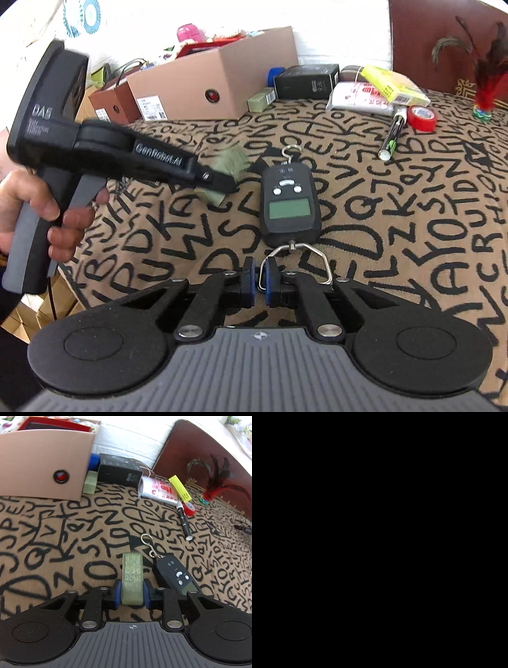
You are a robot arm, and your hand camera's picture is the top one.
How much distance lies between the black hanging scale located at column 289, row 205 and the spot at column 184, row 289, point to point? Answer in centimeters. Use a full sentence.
The segment joining the black hanging scale located at column 289, row 205 and the spot at column 184, row 289 has a length of 12 cm.
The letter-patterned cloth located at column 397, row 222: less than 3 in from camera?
no
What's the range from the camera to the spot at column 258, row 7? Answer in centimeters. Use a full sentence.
Measured from the camera, the spot at column 258, row 7 is 43 cm away.
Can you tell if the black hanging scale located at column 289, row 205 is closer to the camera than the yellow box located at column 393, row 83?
yes
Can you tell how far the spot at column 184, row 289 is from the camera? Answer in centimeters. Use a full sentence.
In this image, the depth of the spot at column 184, row 289 is roughly 8 cm.
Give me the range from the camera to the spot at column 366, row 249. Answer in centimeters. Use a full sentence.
Relative to the camera, the spot at column 366, row 249 sits at a depth of 17 cm.
